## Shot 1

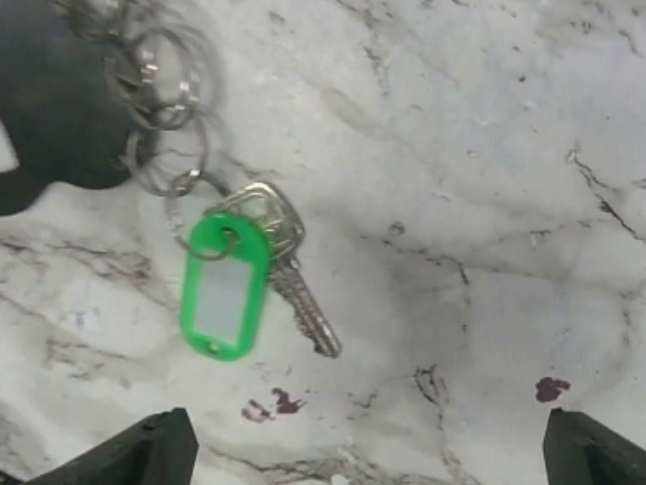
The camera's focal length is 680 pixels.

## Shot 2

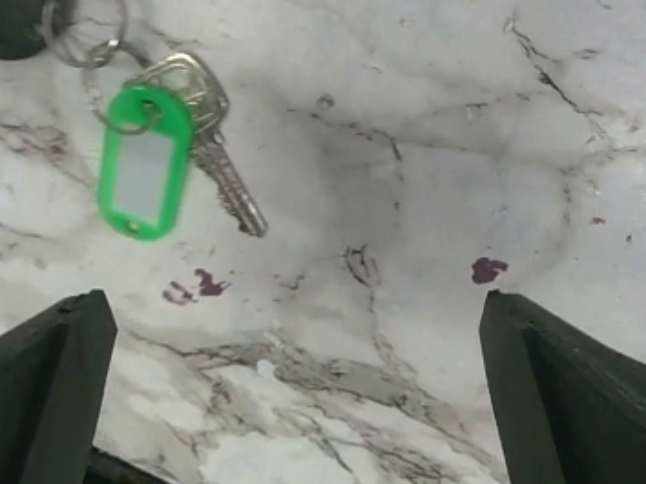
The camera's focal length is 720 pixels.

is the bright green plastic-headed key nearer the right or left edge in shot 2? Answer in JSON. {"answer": "left"}
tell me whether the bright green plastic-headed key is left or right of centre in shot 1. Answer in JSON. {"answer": "left"}
